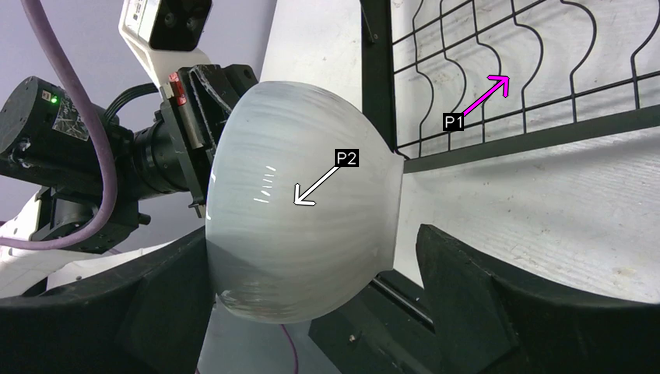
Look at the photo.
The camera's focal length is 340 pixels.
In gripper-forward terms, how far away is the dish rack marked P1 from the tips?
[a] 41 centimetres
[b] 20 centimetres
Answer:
[b] 20 centimetres
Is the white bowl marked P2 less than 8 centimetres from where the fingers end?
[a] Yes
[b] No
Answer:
[a] Yes
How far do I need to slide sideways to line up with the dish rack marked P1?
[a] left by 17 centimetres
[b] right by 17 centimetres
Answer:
[b] right by 17 centimetres
